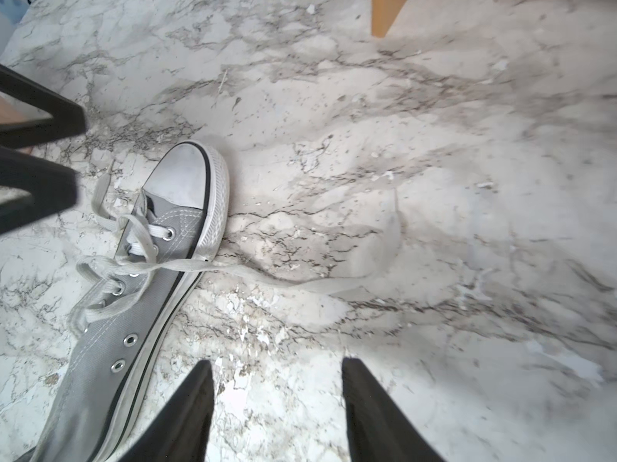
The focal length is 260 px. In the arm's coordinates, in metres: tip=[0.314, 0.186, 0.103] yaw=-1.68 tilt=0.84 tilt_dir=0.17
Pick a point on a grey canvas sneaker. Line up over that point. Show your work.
Grey canvas sneaker: at (144, 281)
Going straight down, the gripper lands at: (311, 353)
Offset right in the image ≈ -0.108 m
Offset up in the image ≈ 0.043 m
Image right, in the arm's axes = (cos(yaw), sin(yaw)) = (cos(-1.68), sin(-1.68)) = (-0.109, -0.994)
Image up, in the arm's axes = (-sin(yaw), cos(yaw)) = (0.994, -0.109)
Move = offset right × image right + offset up × image up = -0.108 × (-0.109, -0.994) + 0.043 × (0.994, -0.109) = (0.055, 0.103) m
Goal = tip + move = (0.314, 0.186) + (0.055, 0.103) = (0.369, 0.289) m
Distance to move = √(0.055² + 0.103²) = 0.117 m
Already lined up (within 0.02 m)? 0.117 ≥ 0.02, so no
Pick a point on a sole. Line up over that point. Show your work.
Sole: at (214, 225)
Going straight down, the gripper lands at: (311, 353)
Offset right in the image ≈ -0.071 m
Offset up in the image ≈ 0.087 m
Image right, in the arm's axes = (cos(yaw), sin(yaw)) = (cos(-1.68), sin(-1.68)) = (-0.109, -0.994)
Image up, in the arm's axes = (-sin(yaw), cos(yaw)) = (0.994, -0.109)
Move = offset right × image right + offset up × image up = -0.071 × (-0.109, -0.994) + 0.087 × (0.994, -0.109) = (0.094, 0.061) m
Goal = tip + move = (0.314, 0.186) + (0.094, 0.061) = (0.408, 0.247) m
Distance to move = √(0.094² + 0.061²) = 0.112 m
Already lined up (within 0.02 m)? 0.112 ≥ 0.02, so no
